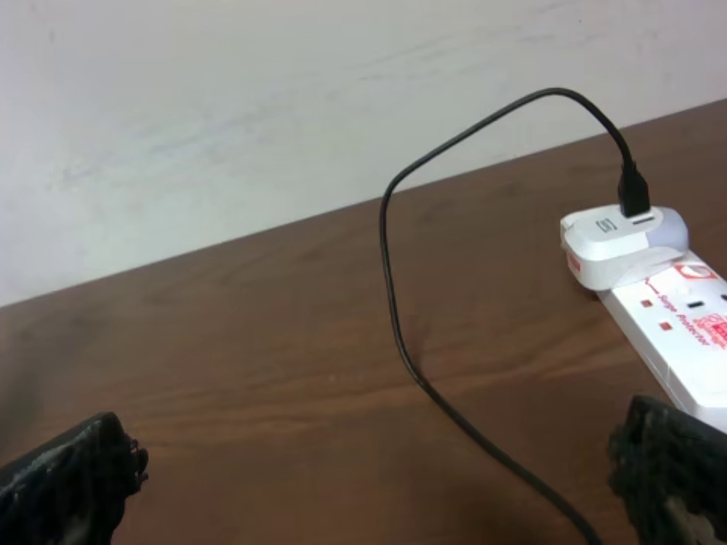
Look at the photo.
How far are the gripper fingertips from the white adapter @ (620,249)? (Unit: centimetres) Roughly is fine. Write numbers in words. Answer: Twenty-six centimetres.
